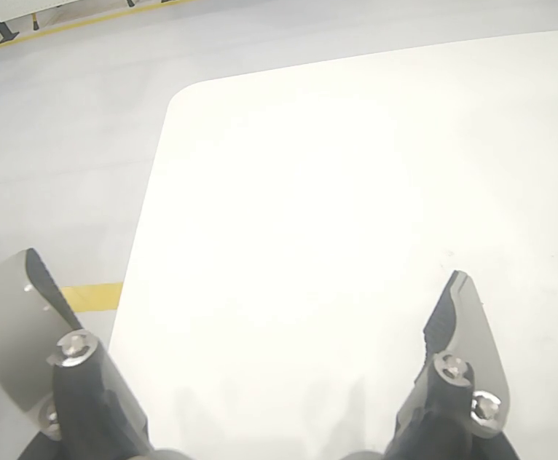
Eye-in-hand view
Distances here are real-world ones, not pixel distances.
measured distance the spot at (242, 276) to the spot at (263, 364):
3.3 inches
distance from camera to the spot at (242, 276):
12.4 inches
distance the spot at (519, 124) to the spot at (81, 229):
56.4 inches
